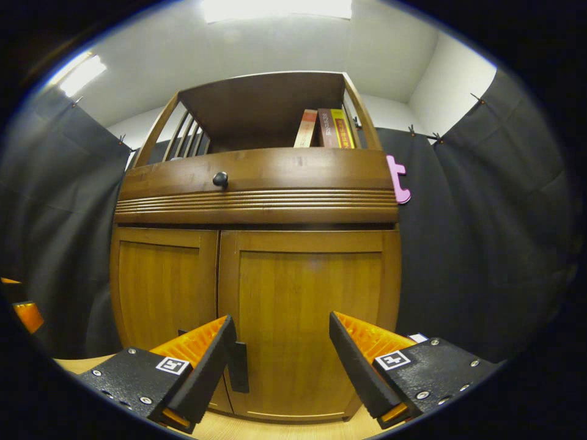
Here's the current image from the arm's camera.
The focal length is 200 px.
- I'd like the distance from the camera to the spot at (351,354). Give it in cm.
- 8.5 cm
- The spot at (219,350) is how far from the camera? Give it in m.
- 0.094 m
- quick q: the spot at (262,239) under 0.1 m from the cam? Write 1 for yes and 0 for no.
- 0
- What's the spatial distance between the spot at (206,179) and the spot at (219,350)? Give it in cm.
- 31.3 cm
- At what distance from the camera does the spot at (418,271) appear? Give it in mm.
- 706 mm
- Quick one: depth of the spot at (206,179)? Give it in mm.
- 323 mm
